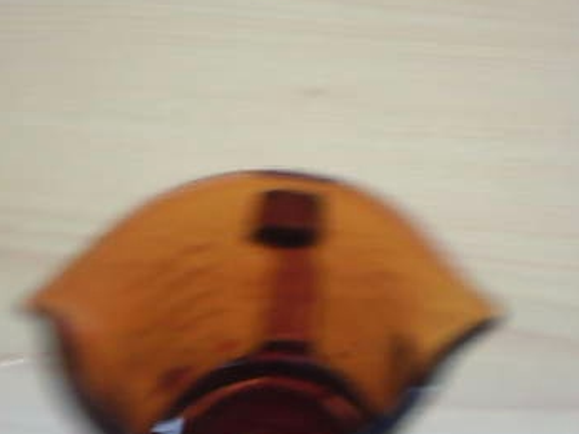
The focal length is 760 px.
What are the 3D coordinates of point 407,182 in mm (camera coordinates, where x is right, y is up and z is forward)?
(35, 10, 226)

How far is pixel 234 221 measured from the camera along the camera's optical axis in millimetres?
136

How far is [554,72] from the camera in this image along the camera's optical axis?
10.51 inches

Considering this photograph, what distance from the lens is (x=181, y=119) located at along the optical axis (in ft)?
0.827

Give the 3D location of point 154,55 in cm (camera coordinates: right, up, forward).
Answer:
(-5.0, 5.9, 28.2)

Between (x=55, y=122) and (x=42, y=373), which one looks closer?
(x=42, y=373)

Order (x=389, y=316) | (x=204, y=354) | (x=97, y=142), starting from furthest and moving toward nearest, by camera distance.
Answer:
(x=97, y=142) → (x=204, y=354) → (x=389, y=316)

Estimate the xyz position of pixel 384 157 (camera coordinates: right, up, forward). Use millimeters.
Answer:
(29, 18, 235)

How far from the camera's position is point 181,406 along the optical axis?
150 millimetres

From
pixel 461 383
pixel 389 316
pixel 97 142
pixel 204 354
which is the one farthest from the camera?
pixel 97 142

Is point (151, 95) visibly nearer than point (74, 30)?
Yes

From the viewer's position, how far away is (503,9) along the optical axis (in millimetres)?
301

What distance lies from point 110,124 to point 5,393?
0.345ft

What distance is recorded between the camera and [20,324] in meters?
0.189

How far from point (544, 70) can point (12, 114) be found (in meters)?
0.183

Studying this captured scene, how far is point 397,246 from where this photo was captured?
0.124 metres

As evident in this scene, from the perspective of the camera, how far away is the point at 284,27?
29.6cm

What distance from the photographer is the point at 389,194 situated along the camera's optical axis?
8.75 inches

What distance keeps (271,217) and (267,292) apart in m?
0.017

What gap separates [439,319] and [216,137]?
0.471 ft

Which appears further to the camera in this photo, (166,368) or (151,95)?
(151,95)

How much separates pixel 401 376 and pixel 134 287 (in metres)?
0.046

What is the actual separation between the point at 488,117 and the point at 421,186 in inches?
1.66
